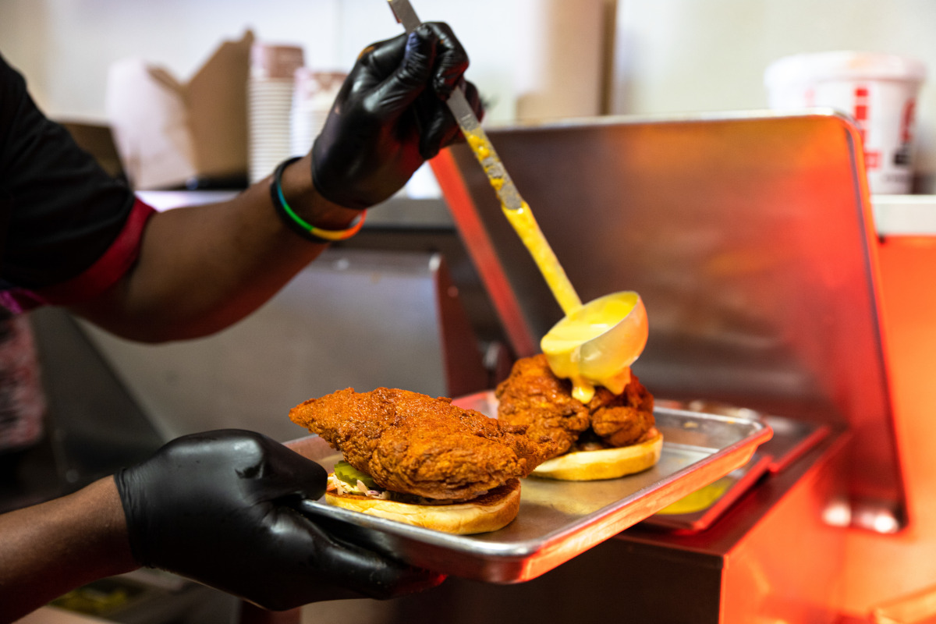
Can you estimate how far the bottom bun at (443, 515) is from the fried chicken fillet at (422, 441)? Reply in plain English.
I'd say 1.8 inches.

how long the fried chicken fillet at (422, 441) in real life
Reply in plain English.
Maybe 6.3 inches.

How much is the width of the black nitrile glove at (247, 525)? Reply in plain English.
I'd put it at 3.7 inches.

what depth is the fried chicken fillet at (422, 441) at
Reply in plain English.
The camera is 25.4 inches from the fried chicken fillet at (422, 441).

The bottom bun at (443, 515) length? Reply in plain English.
4.6 inches or so.

